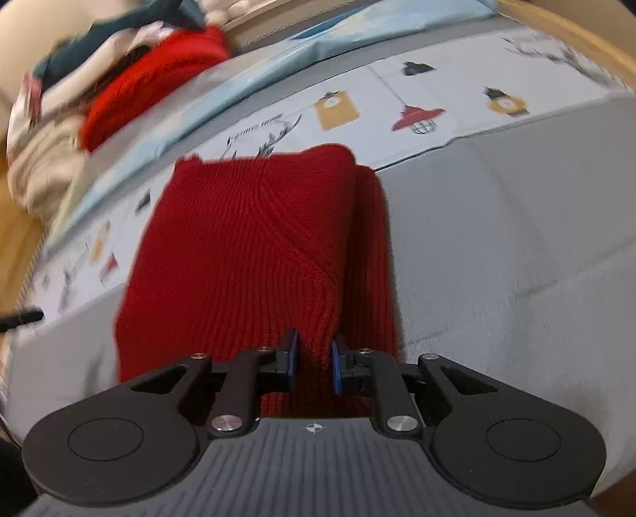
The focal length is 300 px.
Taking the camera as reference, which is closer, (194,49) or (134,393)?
(134,393)

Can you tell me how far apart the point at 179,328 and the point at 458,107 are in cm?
41.6

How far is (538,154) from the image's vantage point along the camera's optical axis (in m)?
0.251

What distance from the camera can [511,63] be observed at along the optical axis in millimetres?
342

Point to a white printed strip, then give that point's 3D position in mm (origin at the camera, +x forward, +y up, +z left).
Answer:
(397, 104), at (387, 242, -122)

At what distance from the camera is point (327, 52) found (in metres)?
0.568

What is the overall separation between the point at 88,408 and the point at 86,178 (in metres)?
1.105

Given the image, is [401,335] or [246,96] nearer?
[401,335]

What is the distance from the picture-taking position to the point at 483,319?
0.206 metres

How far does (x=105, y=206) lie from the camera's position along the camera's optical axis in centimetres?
72.1

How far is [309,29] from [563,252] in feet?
3.187

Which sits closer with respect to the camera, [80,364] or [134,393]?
[134,393]

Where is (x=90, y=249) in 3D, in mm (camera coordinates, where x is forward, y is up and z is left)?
(622, 44, 596)

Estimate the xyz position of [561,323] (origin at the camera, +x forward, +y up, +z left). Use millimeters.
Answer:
(172, -45, -194)

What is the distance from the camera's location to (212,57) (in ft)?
2.265

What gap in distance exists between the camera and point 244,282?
0.172 metres

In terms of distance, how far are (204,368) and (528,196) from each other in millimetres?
306

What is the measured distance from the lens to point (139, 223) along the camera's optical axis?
53.8 cm
